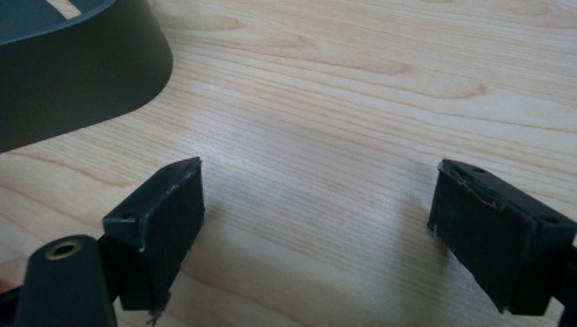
farthest of pixel (364, 205) and pixel (524, 71)	Pixel (524, 71)
pixel (207, 59) depth (from camera)	0.136 metres
pixel (524, 71) to pixel (364, 205) dist	0.101 metres
direct distance pixel (407, 181)–pixel (117, 177)	0.106 metres
pixel (56, 236) vs pixel (524, 98) closest	Pixel (56, 236)
